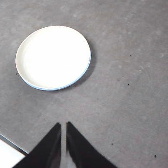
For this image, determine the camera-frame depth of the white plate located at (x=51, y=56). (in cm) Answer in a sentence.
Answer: From where the picture was taken, the white plate located at (x=51, y=56) is about 54.0 centimeters away.
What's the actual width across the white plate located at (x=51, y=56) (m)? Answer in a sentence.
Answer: The width across the white plate located at (x=51, y=56) works out to 0.200 meters.
